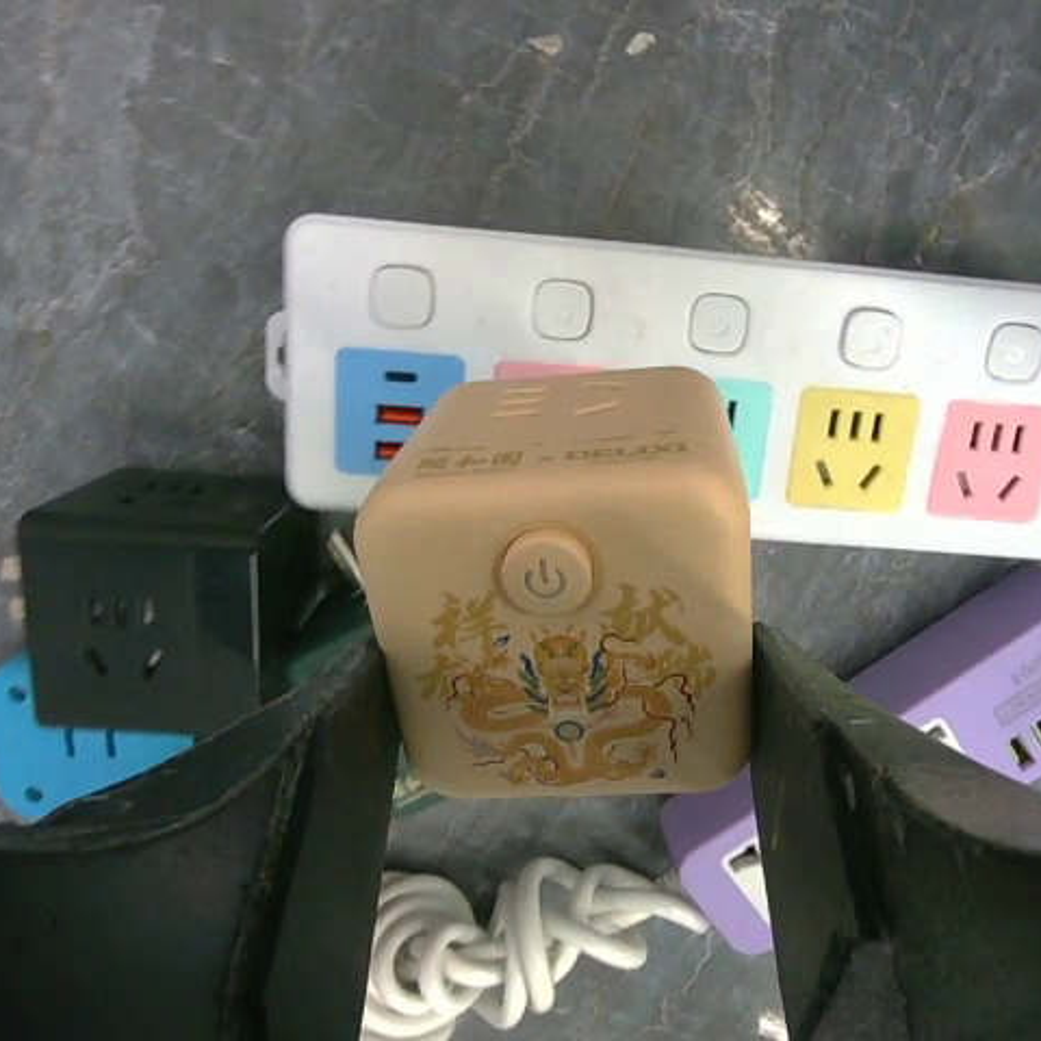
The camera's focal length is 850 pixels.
From the image, the width of the beige cube plug is estimated at 55 mm.
Straight-line distance, the beige cube plug @ 556,530 to the white power strip @ 911,410: 157 mm.
The camera sees the white power strip @ 911,410 at a depth of 236 mm.
The distance between the lens and the beige cube plug is 116 mm.
